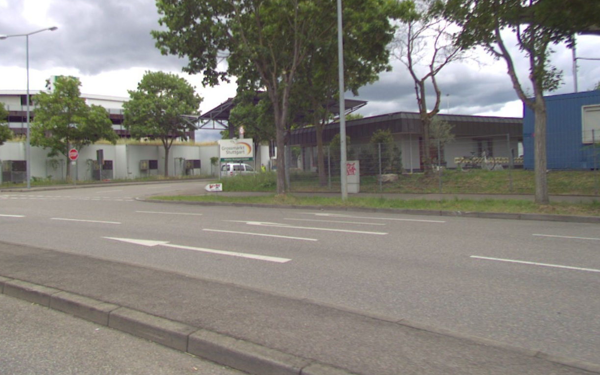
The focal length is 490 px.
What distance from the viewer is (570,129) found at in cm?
2034

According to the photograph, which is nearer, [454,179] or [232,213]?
[232,213]

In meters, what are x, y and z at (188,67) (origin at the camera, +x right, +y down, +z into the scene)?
(-5.14, -5.38, 21.82)

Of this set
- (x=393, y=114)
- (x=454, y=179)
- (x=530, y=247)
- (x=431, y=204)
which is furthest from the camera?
(x=393, y=114)

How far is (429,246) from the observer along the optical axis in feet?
27.7

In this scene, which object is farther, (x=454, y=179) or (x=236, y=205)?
(x=454, y=179)

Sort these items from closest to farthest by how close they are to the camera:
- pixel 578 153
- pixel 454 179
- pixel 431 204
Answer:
pixel 431 204
pixel 578 153
pixel 454 179

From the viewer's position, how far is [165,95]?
198ft

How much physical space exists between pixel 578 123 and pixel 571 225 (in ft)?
32.5

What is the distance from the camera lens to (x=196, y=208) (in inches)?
759

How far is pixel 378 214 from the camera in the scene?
1556cm

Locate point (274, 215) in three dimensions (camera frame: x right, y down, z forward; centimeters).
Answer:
(-84, 84, 1537)

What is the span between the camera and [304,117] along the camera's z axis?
106 ft

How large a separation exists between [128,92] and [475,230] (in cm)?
5223

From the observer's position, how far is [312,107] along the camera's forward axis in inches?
1001

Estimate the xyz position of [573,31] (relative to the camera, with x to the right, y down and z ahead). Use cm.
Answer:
(771, -434, 1480)

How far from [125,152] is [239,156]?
106ft

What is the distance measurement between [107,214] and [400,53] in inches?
548

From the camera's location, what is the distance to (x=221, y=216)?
15278 mm

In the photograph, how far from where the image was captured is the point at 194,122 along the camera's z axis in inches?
2259

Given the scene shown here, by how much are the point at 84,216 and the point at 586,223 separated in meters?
14.1

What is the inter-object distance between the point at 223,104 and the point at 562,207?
43.5 meters

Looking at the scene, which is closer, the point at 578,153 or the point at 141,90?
the point at 578,153
